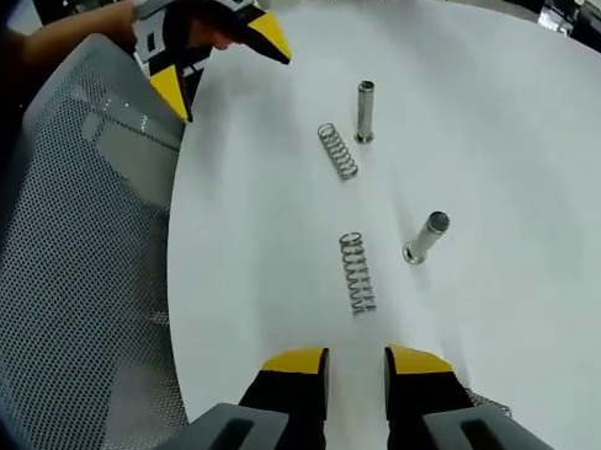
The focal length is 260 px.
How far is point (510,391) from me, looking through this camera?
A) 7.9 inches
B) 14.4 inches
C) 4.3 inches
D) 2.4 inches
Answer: C
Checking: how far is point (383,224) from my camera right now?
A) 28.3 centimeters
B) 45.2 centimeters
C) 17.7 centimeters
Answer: C
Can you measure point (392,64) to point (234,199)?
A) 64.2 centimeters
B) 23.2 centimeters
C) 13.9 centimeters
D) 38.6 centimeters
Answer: B
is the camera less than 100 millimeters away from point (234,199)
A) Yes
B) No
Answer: B
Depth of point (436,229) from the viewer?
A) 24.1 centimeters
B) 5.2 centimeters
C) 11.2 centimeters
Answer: C
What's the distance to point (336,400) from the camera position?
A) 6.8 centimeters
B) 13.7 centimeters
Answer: B
